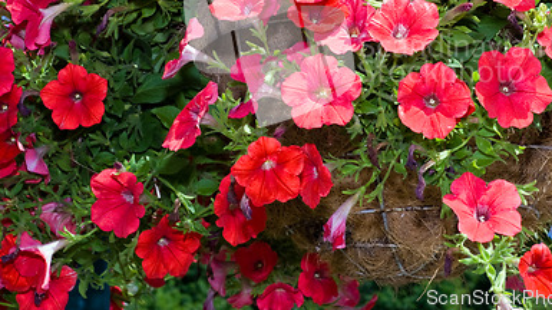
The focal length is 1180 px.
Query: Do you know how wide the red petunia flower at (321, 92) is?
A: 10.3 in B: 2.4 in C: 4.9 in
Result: B: 2.4 in
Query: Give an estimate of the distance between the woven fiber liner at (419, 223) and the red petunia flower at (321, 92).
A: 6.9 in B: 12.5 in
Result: A: 6.9 in
